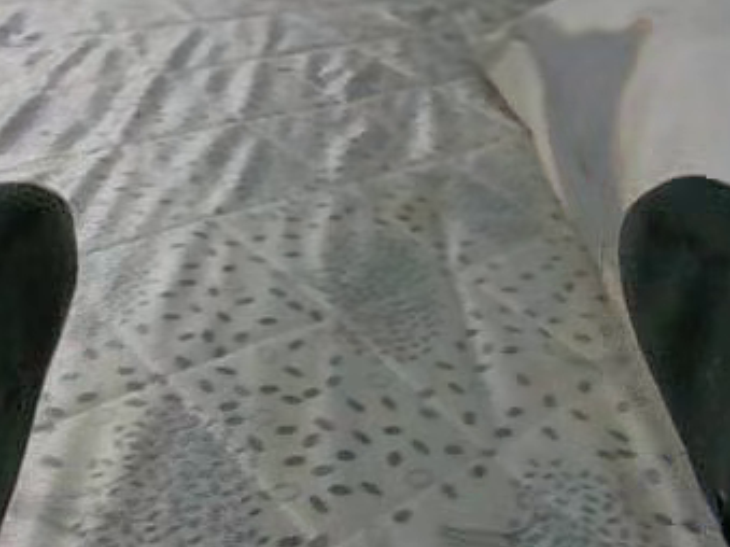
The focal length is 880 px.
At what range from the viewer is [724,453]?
8.7 centimetres

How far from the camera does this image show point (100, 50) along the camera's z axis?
0.67 metres

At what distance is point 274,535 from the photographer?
321 mm

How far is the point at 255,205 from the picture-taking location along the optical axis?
1.686 feet

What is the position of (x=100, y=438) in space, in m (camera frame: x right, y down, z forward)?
(-0.102, 0.063, 0.341)

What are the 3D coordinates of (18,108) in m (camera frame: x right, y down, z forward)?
(-0.233, -0.110, 0.569)

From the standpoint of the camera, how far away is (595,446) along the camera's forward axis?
39.9 cm

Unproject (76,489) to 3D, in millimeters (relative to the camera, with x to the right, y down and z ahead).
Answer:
(-104, 77, 319)

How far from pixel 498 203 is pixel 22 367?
504 mm

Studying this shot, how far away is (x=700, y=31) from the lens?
1.493 ft

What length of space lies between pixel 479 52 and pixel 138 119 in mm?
352

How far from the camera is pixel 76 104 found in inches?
23.17

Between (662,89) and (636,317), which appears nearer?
(636,317)

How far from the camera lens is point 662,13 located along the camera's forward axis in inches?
19.60

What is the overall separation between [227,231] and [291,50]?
300mm

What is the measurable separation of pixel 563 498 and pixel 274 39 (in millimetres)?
505

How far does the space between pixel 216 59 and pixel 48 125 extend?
7.11 inches

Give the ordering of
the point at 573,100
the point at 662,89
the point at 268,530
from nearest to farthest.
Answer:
the point at 268,530
the point at 662,89
the point at 573,100

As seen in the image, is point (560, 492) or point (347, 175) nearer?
point (560, 492)

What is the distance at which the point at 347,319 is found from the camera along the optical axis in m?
0.44

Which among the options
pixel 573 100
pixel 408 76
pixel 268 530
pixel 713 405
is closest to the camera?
pixel 713 405

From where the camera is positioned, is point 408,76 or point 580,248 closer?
point 580,248

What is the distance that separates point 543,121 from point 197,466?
35.9 centimetres
